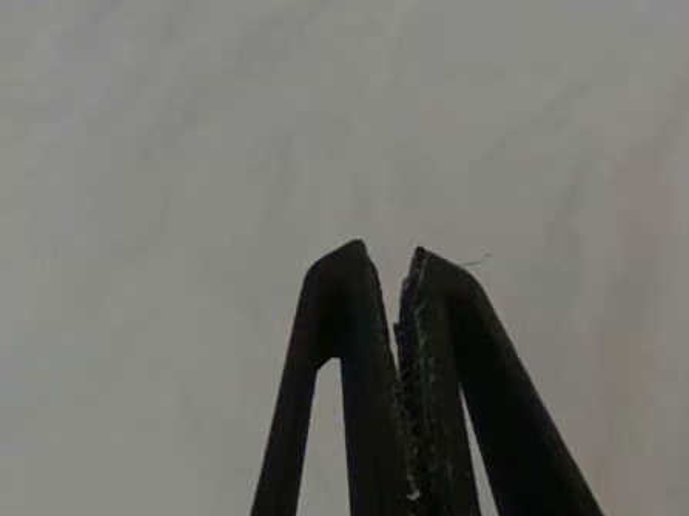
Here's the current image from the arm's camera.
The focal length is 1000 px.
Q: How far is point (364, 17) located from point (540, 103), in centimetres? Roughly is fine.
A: 7
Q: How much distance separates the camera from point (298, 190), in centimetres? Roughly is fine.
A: 32
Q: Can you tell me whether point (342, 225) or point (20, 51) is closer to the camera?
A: point (342, 225)
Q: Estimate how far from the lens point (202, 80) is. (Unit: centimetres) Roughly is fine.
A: 34
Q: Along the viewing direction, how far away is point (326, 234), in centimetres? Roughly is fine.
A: 31
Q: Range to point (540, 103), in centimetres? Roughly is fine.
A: 30
